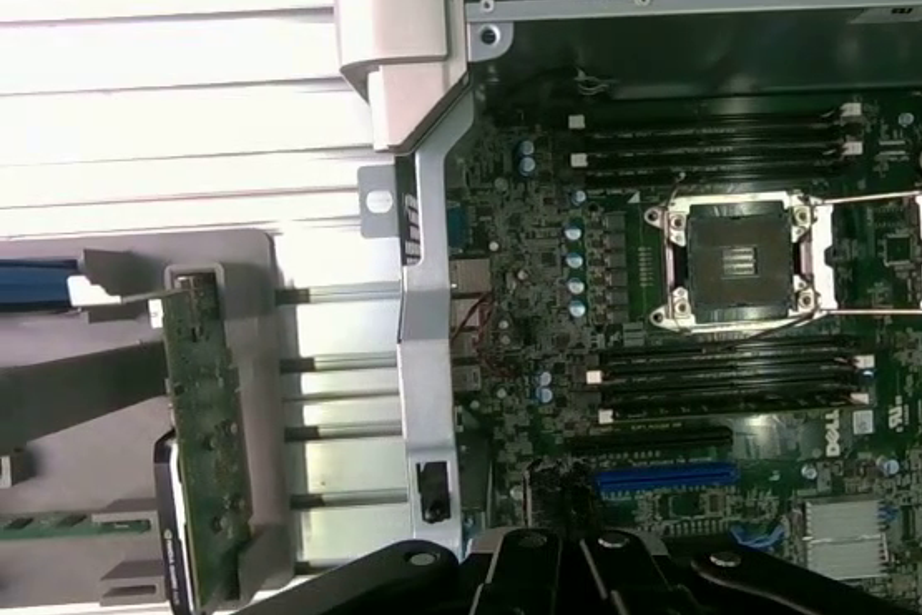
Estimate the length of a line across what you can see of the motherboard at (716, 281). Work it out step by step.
Actual span ≈ 24.1 cm
Endpoints: (710, 99), (725, 533)
Span in the image = √((725 - 710)² + (533 - 99)²) = 434 px
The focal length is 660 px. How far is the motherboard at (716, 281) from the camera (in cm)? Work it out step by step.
Distance from the camera = focal length · actual span / span in the image = 660 · 24.1 / 434 = 36.6 cm
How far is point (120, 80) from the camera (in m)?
0.367
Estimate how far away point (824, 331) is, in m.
0.363
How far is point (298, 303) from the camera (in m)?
0.374
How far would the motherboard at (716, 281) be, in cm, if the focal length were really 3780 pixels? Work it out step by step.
Distance from the camera = focal length · actual span / span in the image = 3780 · 24.1 / 434 = 209.9 cm
